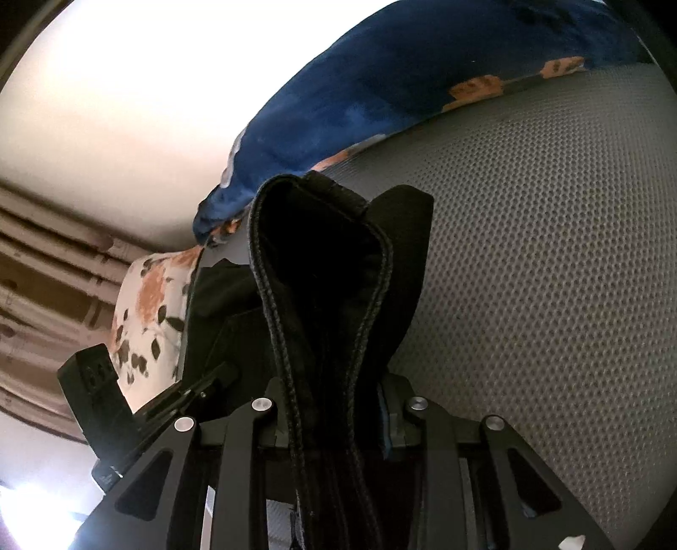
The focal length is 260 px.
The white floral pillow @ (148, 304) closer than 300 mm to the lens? nope
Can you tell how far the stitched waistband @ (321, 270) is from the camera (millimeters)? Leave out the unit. 114
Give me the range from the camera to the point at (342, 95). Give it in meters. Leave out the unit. 0.21
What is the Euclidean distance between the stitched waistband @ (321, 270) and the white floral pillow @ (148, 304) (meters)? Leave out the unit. 0.74
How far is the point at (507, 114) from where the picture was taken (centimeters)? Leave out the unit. 16
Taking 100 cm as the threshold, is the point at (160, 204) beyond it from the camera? nope
